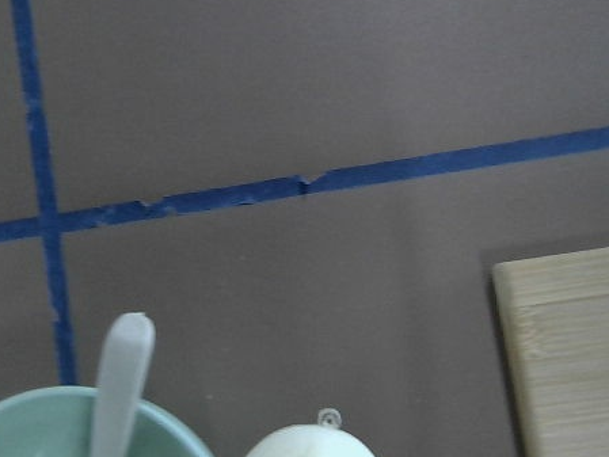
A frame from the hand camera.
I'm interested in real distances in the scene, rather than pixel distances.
Now find how far the spot at pixel 608,4 is from the spot at pixel 433,258.
approximately 143 mm

Depth of the spot at pixel 209,201 from the viewer?
approximately 304 mm

So how far is the spot at pixel 209,201 from the spot at pixel 507,407?
approximately 168 mm

